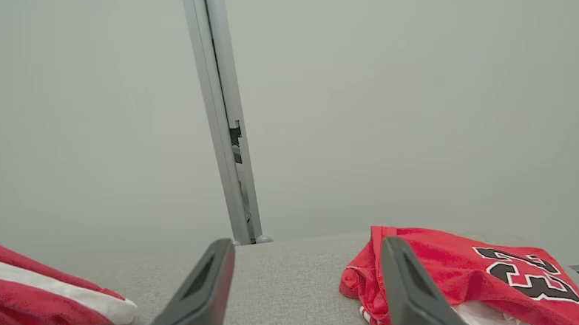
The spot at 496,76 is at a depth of 72.9 centimetres.
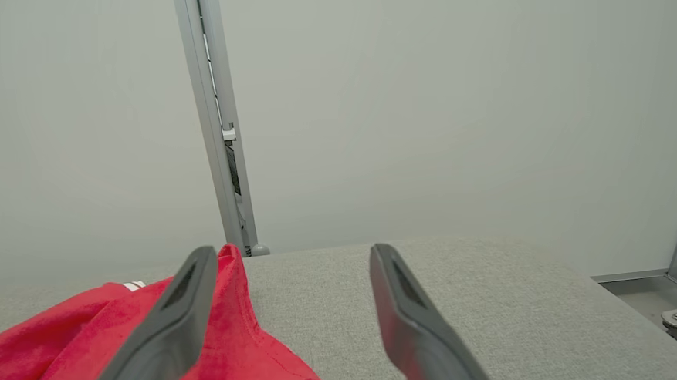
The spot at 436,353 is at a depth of 7.3 centimetres.
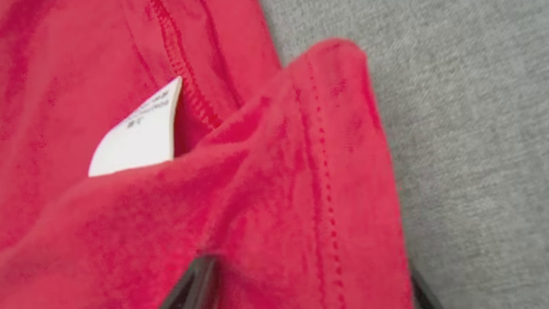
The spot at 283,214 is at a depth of 8.9 centimetres.
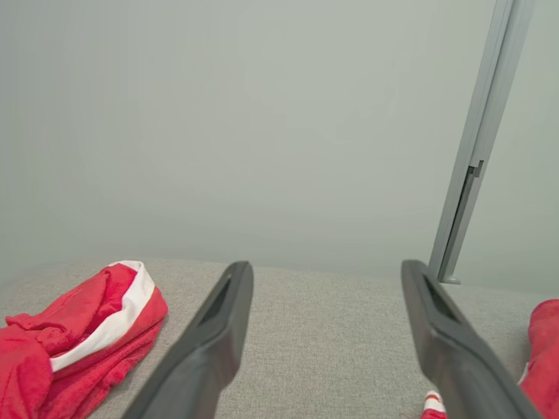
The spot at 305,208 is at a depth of 76.7 centimetres.
